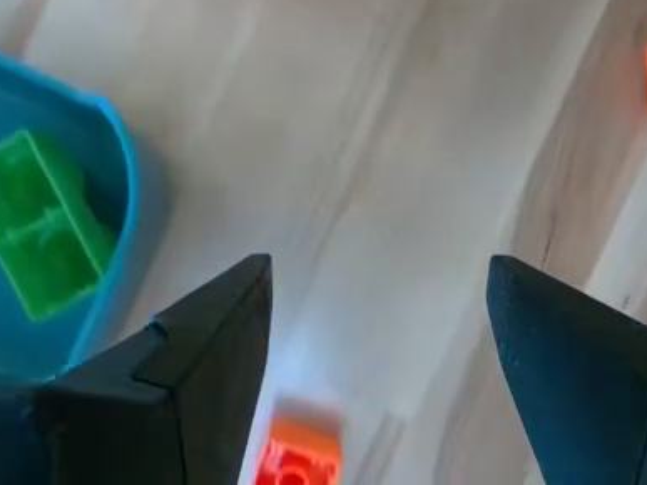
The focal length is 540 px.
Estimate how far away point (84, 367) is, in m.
0.063
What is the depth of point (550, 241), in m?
0.233
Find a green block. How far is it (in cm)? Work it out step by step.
Position in the image: (19, 181)
Opposite edges: (1, 142), (80, 296)
Size in pixels = √((80 − 1)² + (296 − 142)²) = 173 px
Actual size ≈ 6.4 cm
Depth = focal length × actual size ÷ size in pixels = 540 × 6.4 ÷ 173 = 20.0 cm
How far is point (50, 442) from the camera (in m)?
0.037
